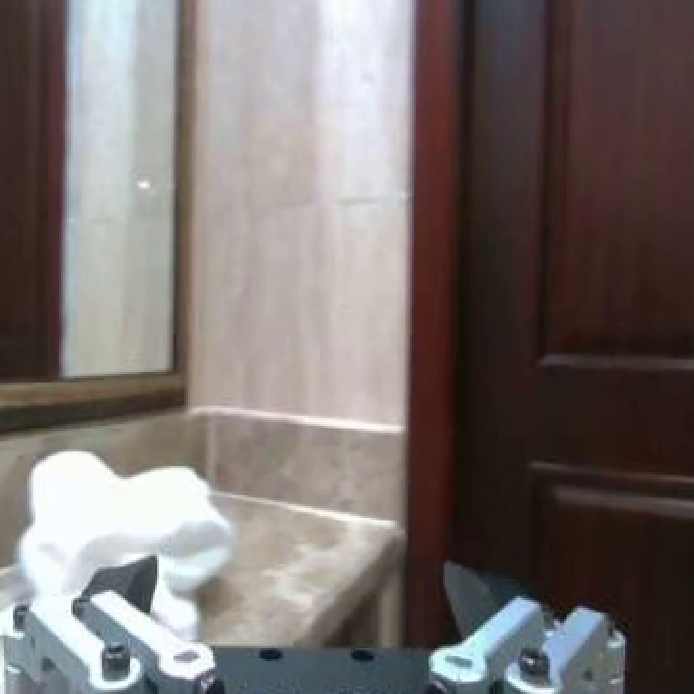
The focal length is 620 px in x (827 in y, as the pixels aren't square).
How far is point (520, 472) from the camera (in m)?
1.033
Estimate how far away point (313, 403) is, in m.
1.077
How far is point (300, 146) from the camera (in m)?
1.098
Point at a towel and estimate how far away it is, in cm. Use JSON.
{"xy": [119, 520], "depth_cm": 60.1}
